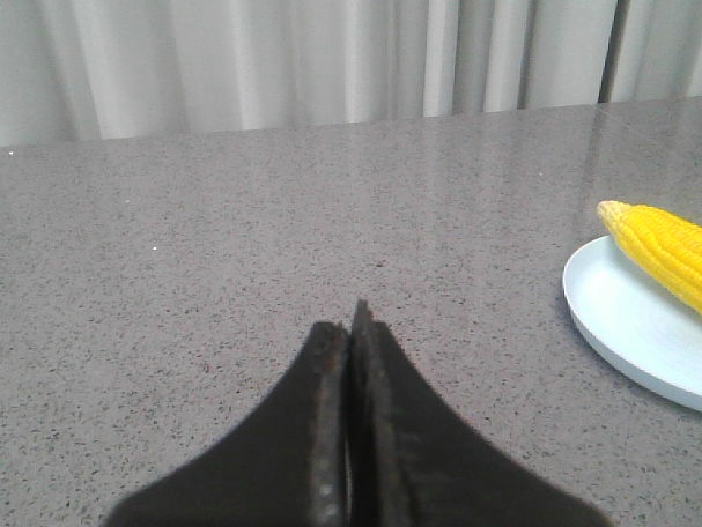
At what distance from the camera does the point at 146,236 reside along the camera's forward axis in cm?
49.1

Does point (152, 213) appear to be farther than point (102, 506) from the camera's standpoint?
Yes

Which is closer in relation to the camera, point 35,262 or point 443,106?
point 35,262

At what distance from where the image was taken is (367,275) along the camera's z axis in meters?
0.432

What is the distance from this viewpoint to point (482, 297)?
405mm

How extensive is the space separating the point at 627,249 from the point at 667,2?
1.644ft

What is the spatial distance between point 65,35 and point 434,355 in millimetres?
569

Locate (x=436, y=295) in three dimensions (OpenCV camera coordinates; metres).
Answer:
(0.062, 0.023, 0.409)

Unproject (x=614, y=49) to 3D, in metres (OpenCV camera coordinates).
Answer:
(0.350, -0.285, 0.744)

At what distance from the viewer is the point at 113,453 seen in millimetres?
304

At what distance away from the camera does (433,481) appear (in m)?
0.067

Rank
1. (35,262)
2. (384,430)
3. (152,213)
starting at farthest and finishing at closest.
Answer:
(152,213) → (35,262) → (384,430)

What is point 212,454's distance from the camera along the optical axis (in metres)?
0.071

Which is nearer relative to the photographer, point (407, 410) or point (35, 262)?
point (407, 410)

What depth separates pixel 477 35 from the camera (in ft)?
2.325

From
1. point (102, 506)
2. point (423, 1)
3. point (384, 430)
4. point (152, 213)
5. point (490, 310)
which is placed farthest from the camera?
point (423, 1)

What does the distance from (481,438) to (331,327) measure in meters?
0.045

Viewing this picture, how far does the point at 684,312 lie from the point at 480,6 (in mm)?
471

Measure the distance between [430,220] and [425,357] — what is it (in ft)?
0.585

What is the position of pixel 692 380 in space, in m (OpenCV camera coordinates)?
(0.195, 0.067, 0.331)

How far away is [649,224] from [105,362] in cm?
37.2

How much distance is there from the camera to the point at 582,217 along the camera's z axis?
499 millimetres

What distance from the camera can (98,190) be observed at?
571 millimetres
